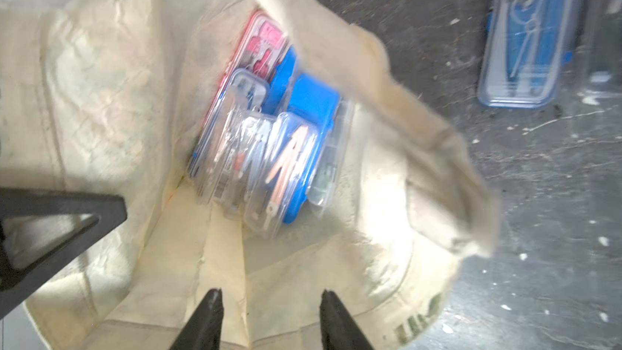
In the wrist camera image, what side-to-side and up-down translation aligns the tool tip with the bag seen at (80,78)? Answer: 100 mm left, 66 mm up
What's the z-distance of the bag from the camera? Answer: 126 mm
